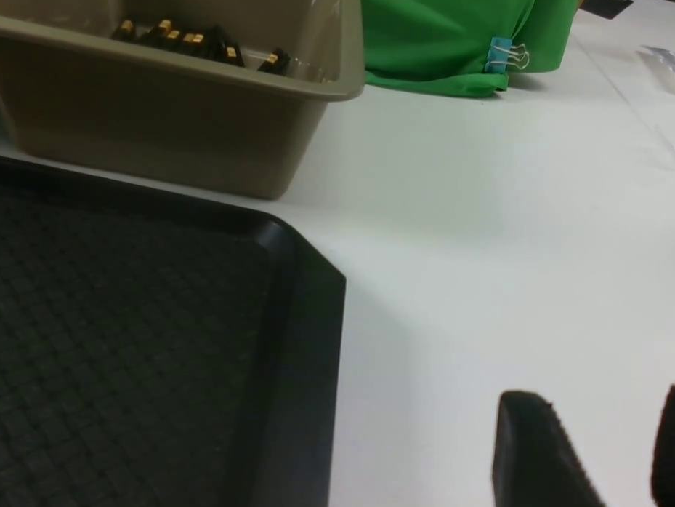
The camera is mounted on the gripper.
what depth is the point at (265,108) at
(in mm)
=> 358 mm or so.
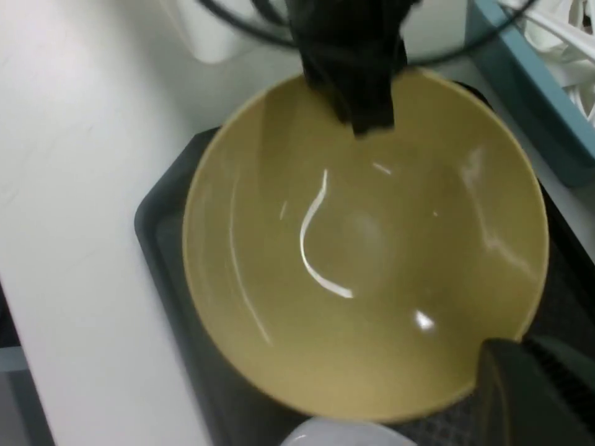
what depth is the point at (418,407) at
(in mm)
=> 293 mm or so.
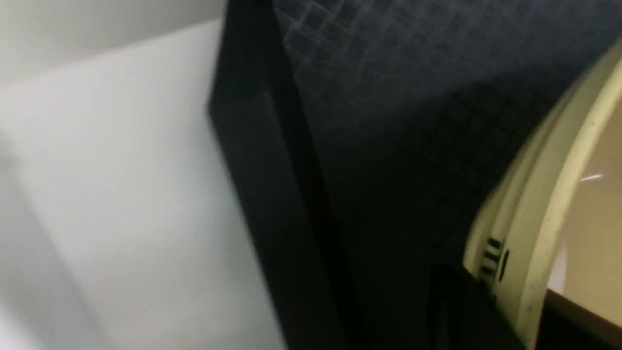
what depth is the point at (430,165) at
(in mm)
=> 194 mm or so.
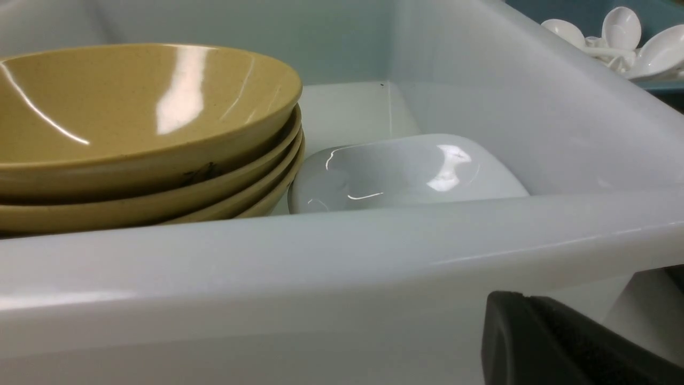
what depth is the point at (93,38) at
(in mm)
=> 499 mm or so.
